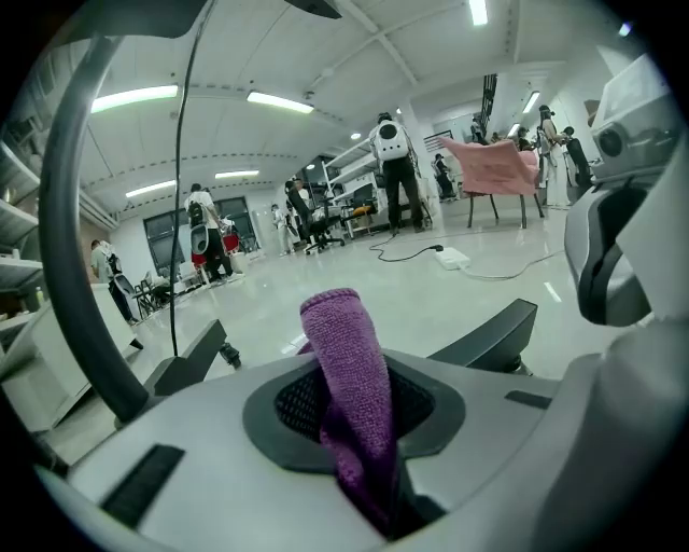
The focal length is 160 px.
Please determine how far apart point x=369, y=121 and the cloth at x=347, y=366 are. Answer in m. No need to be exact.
Approx. 5.34 m
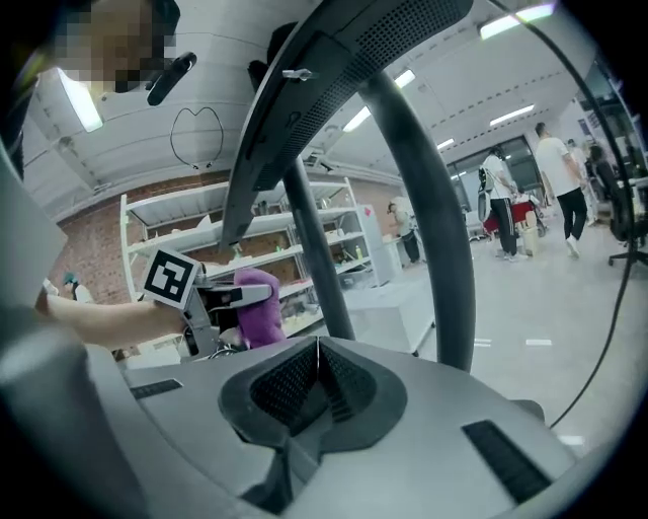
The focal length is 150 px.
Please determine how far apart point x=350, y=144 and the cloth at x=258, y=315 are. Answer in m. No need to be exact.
Approx. 3.75 m
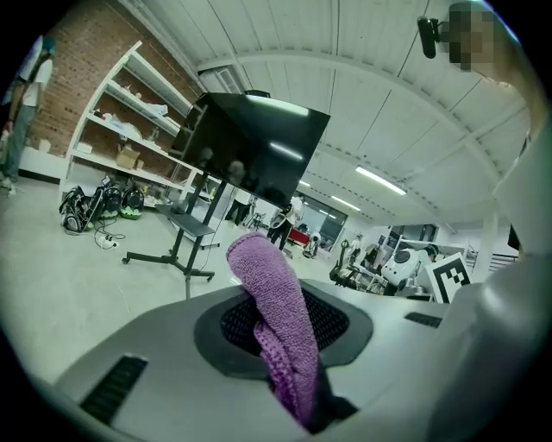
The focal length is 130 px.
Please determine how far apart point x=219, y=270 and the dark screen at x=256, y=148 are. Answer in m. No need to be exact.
Approx. 1.51 m
